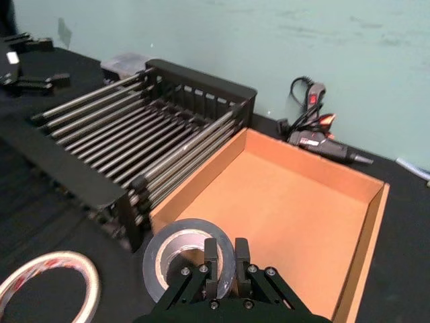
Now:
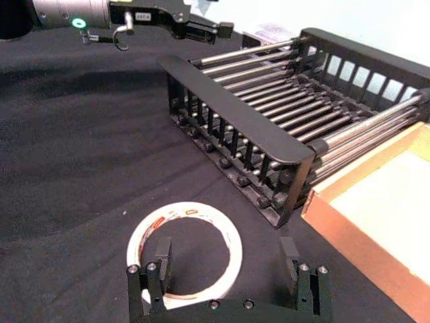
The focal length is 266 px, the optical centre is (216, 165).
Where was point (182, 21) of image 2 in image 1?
[10, 82]
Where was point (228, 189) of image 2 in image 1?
[90, 228]
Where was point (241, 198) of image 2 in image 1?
[102, 234]
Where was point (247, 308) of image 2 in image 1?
on the gripper
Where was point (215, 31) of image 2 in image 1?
[49, 85]
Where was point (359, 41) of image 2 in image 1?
[201, 62]
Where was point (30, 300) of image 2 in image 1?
out of view
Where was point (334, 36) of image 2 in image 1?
[173, 64]
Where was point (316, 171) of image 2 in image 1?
[151, 198]
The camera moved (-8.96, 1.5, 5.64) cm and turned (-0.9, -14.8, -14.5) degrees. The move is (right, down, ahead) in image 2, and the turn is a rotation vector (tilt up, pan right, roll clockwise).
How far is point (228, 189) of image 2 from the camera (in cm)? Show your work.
In image 1: (90, 228)
Lens distortion: small
Without the rotation = (90, 228) rotated by (0.9, 14.8, 14.5) degrees = (156, 196)
Disparity in x = 156 - 228 = -72 px
Pixels from centre = 156 - 216 = -60 px
Depth = (focal length * move right - pixels from centre * move ahead) / disparity = (266 * (-8.96) - (-60) * 5.64) / (-72) = (-2383.36 - (-338.4)) / (-72) = -2044.96 / (-72) = 28.4 cm
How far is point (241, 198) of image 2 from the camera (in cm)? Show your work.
In image 1: (102, 234)
Lens distortion: small
Without the rotation = (102, 234) rotated by (0.9, 14.8, 14.5) degrees = (165, 204)
Disparity in x = 165 - 241 = -76 px
Pixels from centre = 165 - 216 = -51 px
Depth = (focal length * move right - pixels from centre * move ahead) / disparity = (266 * (-8.96) - (-51) * 5.64) / (-76) = (-2383.36 - (-287.64)) / (-76) = -2095.72 / (-76) = 27.6 cm
